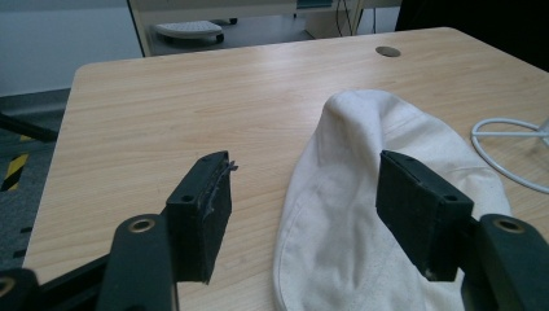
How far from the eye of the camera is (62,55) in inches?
48.00

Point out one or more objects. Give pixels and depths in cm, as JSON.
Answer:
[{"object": "cap", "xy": [339, 193], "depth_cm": 23.4}]

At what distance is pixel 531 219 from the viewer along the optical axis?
280 millimetres

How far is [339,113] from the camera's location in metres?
0.242

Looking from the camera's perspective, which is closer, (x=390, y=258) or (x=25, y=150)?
(x=390, y=258)

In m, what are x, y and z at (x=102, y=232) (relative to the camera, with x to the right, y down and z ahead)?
(-0.151, 0.068, 0.246)

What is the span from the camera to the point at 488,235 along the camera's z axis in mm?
59

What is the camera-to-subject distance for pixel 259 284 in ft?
0.727

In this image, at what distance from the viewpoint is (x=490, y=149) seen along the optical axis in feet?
1.160

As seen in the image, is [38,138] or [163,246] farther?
[38,138]

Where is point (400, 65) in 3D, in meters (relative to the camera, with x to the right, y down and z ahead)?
(0.230, -0.165, 0.512)

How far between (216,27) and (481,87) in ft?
5.737

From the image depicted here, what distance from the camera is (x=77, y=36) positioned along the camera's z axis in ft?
3.925

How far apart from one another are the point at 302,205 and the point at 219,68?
0.317m

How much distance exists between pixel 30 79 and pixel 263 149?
1.441 metres

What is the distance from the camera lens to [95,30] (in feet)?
3.953

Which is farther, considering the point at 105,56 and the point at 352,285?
the point at 105,56

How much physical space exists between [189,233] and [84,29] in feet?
4.851
